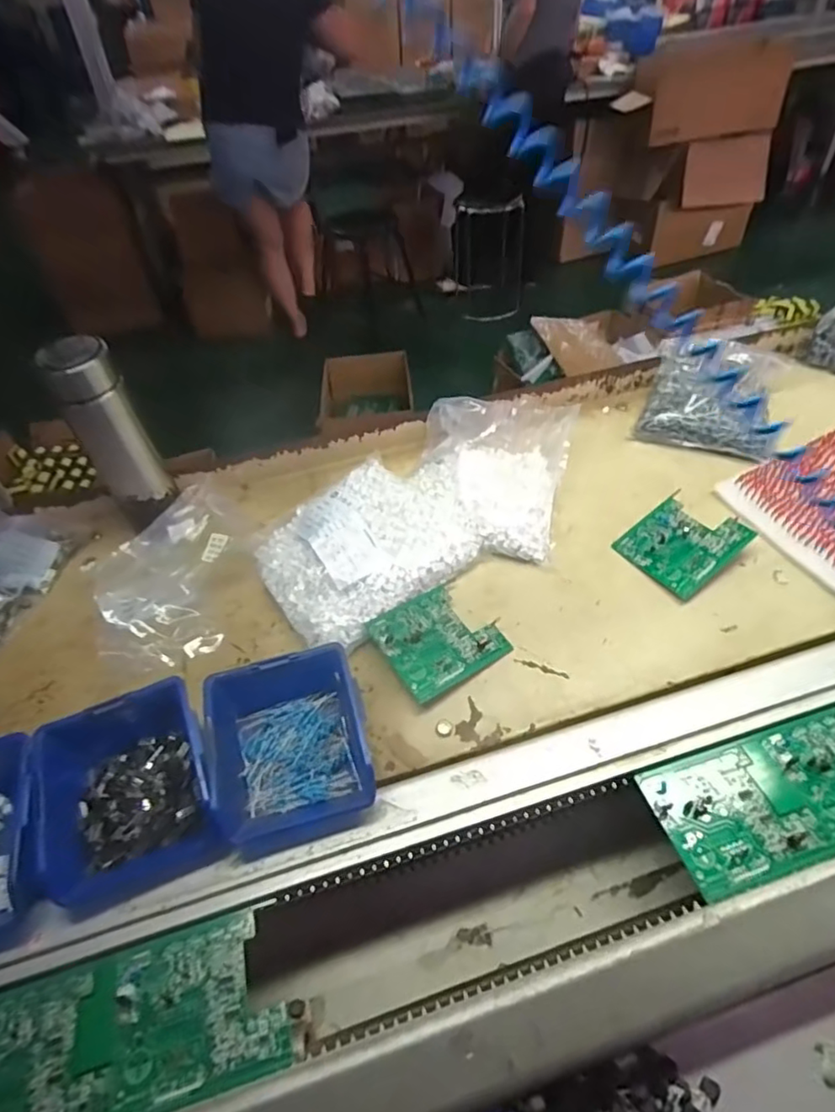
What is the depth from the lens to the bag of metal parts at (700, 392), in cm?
73.8
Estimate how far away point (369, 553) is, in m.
0.597
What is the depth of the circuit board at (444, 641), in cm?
55.9
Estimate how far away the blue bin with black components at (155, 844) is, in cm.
45.8
